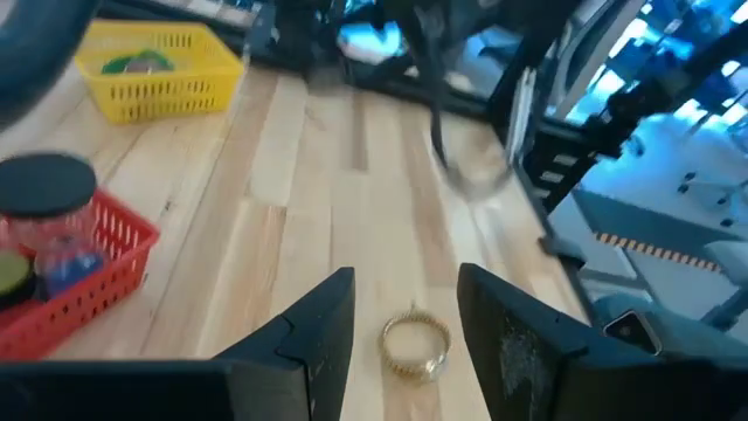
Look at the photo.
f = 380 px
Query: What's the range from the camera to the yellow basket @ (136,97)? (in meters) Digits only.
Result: 0.373
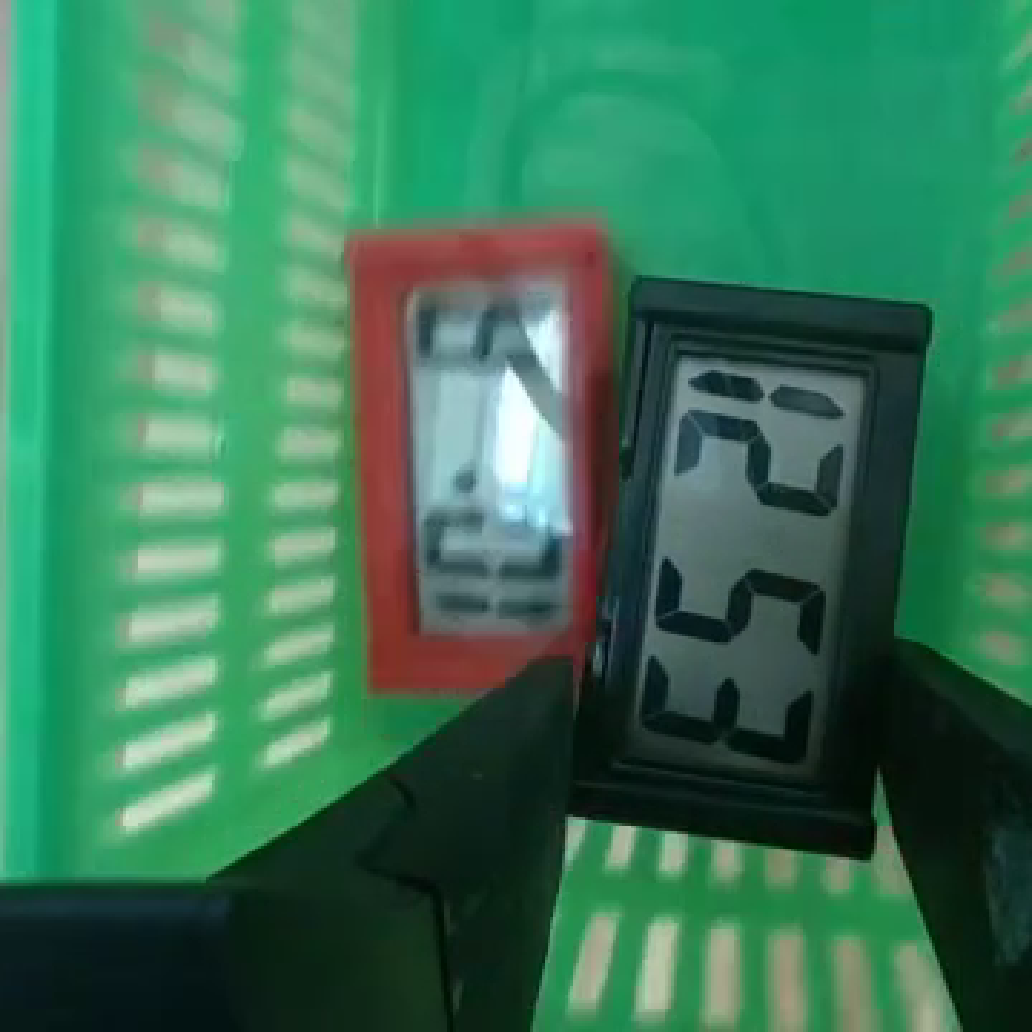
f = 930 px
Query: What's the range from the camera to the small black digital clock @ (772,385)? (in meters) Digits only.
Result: 0.108
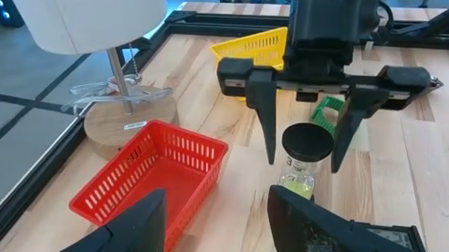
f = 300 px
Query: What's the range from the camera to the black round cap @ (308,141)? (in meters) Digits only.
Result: 0.273
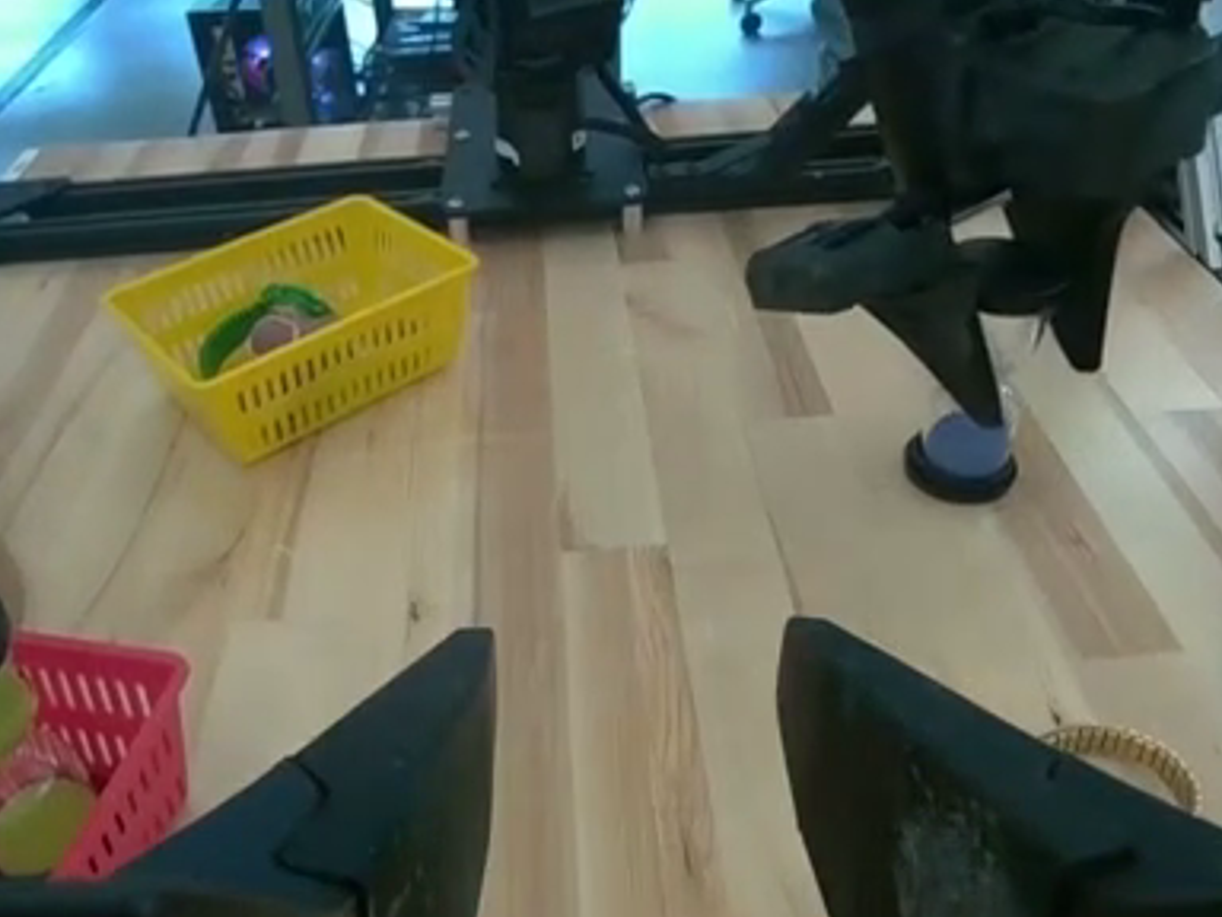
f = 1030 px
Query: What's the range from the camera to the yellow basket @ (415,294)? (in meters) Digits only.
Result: 0.481
